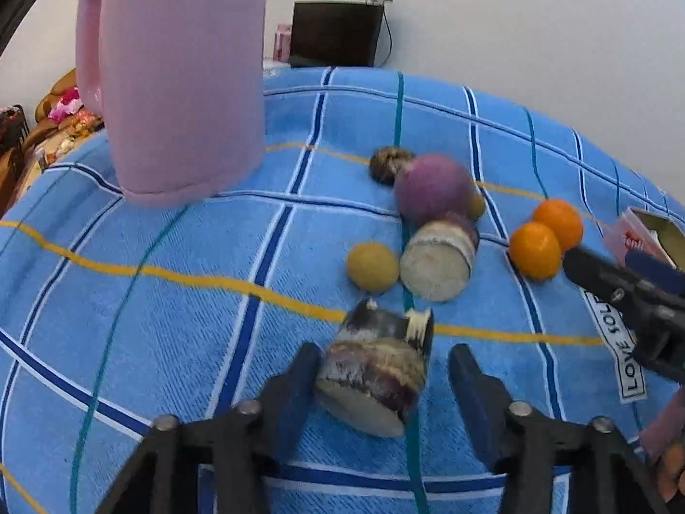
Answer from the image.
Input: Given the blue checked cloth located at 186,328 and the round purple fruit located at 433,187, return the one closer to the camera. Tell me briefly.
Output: The blue checked cloth is the nearer one.
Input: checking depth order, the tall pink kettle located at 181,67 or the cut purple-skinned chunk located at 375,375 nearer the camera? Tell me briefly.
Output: That would be the cut purple-skinned chunk.
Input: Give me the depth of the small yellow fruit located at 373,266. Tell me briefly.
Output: It's about 140 mm away.
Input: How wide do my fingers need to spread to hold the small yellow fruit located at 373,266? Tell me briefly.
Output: Something like 26 mm.
